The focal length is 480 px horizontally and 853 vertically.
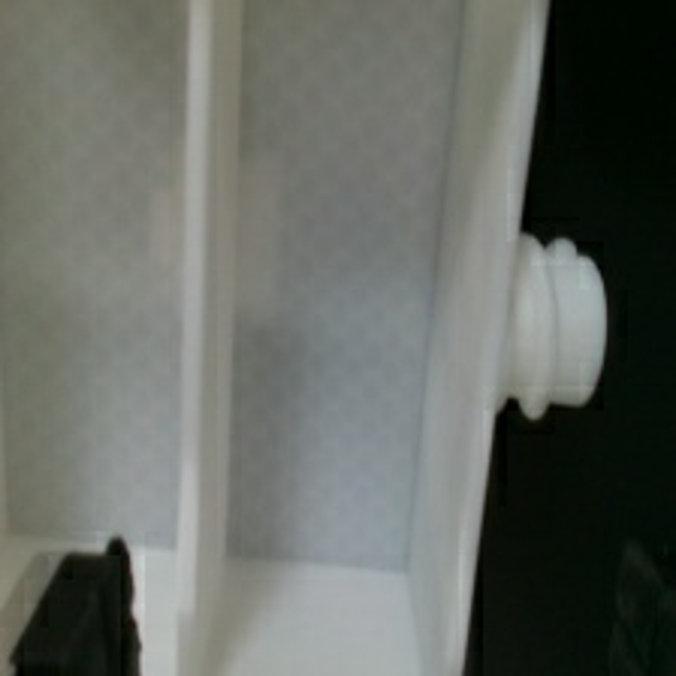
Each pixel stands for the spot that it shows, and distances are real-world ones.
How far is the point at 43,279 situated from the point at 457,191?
114 mm

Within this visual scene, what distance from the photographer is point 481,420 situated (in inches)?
4.02

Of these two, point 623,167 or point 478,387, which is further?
point 623,167

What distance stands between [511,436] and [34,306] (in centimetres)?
14.3

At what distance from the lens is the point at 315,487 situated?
0.486 feet

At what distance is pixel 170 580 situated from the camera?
14.2 centimetres

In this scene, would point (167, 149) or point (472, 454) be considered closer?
point (472, 454)

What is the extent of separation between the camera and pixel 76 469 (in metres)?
0.14

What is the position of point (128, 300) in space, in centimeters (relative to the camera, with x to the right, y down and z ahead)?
(-6.1, -0.5, 13.6)

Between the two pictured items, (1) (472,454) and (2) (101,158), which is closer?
(1) (472,454)

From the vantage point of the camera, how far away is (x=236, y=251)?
0.14 metres

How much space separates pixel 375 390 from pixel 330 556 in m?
0.03

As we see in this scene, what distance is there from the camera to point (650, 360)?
15.0 cm

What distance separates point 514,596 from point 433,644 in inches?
2.04

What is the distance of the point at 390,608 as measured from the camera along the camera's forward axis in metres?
0.14

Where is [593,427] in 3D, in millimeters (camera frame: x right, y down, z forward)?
(80, 17, 153)

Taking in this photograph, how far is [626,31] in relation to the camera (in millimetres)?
132

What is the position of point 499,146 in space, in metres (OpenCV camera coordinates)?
(0.032, -0.022, 0.099)

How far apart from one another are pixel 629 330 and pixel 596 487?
0.03 m

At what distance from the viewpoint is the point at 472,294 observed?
4.29 inches

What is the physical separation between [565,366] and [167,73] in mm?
107
